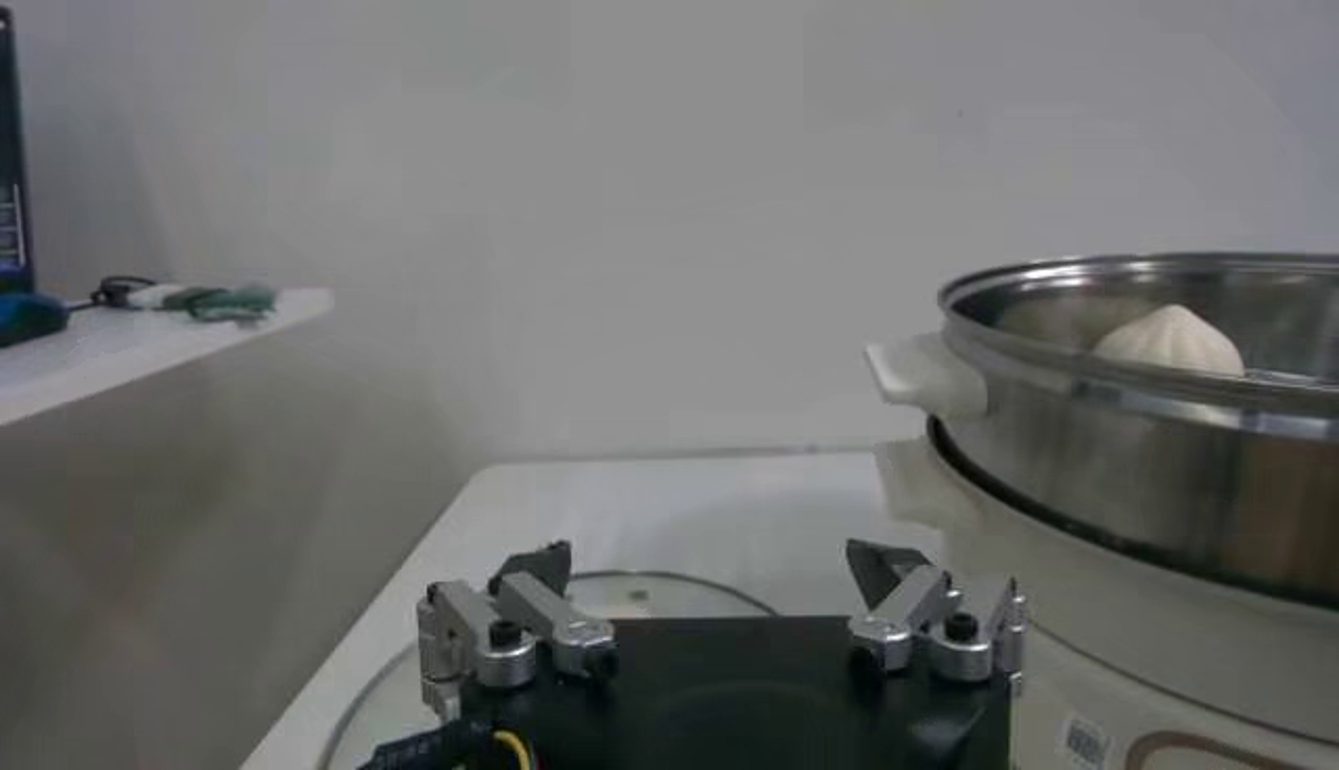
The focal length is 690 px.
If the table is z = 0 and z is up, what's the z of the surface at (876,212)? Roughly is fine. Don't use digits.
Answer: twenty-four centimetres
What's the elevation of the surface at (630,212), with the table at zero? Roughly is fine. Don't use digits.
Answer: twenty-five centimetres
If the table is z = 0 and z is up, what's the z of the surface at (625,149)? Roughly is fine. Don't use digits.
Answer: thirty-one centimetres
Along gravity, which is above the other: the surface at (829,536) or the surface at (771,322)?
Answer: the surface at (771,322)
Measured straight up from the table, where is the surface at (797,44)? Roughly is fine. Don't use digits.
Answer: thirty-nine centimetres
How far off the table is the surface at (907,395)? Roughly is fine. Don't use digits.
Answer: nineteen centimetres
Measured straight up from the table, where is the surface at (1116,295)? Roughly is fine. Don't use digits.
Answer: twenty centimetres
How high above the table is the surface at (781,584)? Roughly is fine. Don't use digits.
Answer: zero centimetres
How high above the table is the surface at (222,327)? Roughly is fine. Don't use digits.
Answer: twenty-one centimetres
